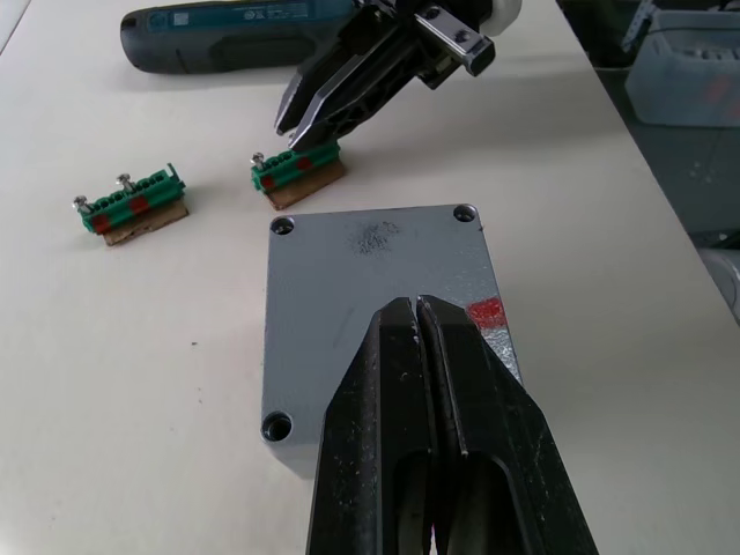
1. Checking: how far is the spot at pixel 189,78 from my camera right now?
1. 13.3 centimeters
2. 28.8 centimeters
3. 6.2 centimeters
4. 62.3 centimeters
2
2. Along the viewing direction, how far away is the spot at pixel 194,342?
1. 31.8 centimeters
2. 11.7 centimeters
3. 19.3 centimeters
3
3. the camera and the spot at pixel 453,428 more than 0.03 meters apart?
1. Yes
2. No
1
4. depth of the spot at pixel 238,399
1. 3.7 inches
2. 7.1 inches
2
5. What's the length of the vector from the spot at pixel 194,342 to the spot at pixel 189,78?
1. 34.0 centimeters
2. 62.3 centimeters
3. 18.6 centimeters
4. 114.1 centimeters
3
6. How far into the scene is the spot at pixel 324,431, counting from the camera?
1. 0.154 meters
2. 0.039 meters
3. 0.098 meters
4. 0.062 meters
4
